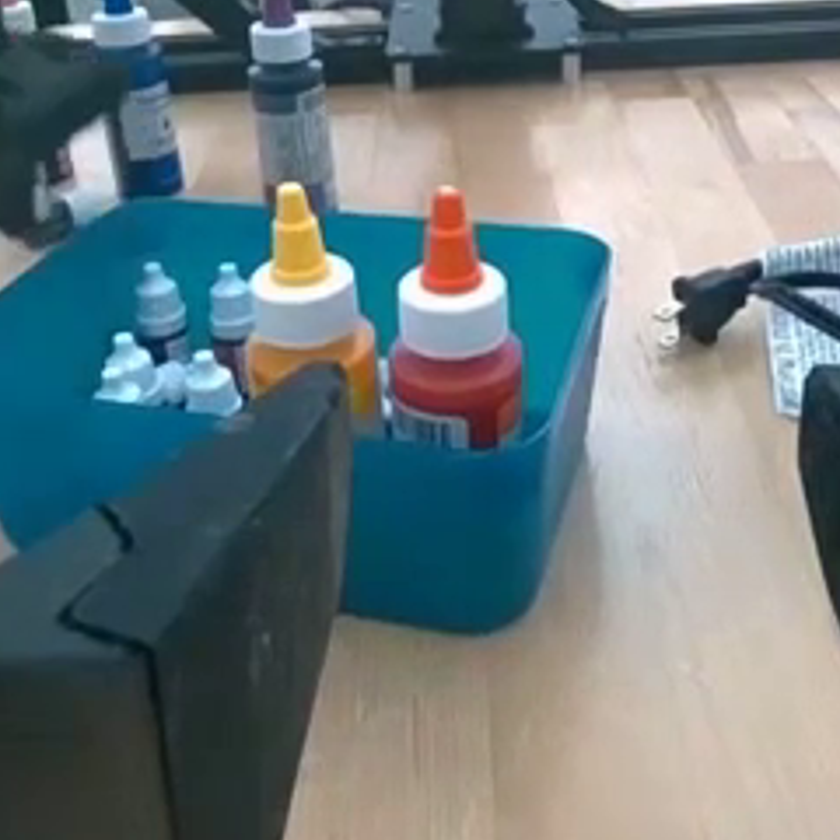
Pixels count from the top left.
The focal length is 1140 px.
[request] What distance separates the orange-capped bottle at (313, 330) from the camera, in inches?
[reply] I'd say 11.1 in.
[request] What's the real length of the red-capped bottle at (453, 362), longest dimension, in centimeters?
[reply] About 6.1 cm.
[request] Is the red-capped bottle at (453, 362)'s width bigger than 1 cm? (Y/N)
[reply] Y.
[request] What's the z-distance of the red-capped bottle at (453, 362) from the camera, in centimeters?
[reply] The depth is 27.1 cm.
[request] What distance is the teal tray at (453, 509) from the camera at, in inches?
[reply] I'd estimate 10.9 in.
